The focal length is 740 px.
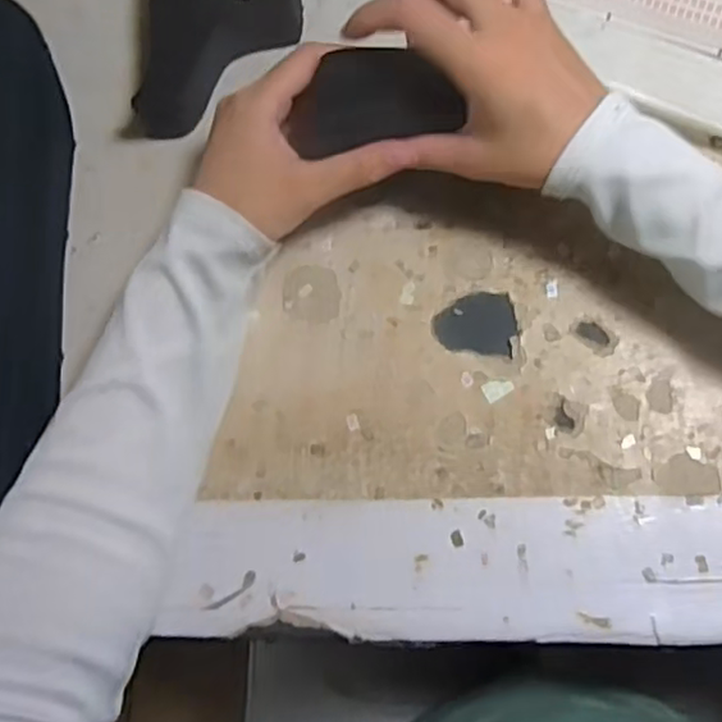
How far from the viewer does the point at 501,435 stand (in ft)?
1.20

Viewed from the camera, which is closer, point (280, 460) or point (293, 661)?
point (280, 460)

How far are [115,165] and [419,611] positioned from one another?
292 millimetres

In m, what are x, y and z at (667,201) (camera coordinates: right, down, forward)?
(0.132, -0.068, 0.297)

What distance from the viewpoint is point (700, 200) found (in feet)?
0.96

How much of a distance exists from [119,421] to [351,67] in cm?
20.4

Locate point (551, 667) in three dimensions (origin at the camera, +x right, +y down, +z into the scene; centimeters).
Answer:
(12.8, 19.5, 50.6)

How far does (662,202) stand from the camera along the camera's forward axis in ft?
0.98

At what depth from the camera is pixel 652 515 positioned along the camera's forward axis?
1.126 ft

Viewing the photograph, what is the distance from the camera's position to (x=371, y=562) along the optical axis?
0.36 meters

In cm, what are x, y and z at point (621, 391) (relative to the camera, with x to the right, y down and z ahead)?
(13.0, 1.3, 35.8)

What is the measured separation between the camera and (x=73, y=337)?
0.42m

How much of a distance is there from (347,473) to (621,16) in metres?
0.30

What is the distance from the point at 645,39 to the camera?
39.5cm

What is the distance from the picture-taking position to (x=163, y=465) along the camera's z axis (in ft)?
1.18

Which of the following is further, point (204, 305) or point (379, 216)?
point (379, 216)

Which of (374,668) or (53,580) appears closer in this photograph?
(53,580)

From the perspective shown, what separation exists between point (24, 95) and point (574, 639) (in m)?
0.39

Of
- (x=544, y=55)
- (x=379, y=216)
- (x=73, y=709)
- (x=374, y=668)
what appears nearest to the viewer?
(x=544, y=55)

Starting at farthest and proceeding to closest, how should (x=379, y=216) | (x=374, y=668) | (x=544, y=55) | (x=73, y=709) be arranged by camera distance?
(x=374, y=668), (x=379, y=216), (x=73, y=709), (x=544, y=55)

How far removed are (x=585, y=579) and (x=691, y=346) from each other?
4.89 inches

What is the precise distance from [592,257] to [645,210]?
2.82 inches

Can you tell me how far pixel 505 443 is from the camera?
363mm
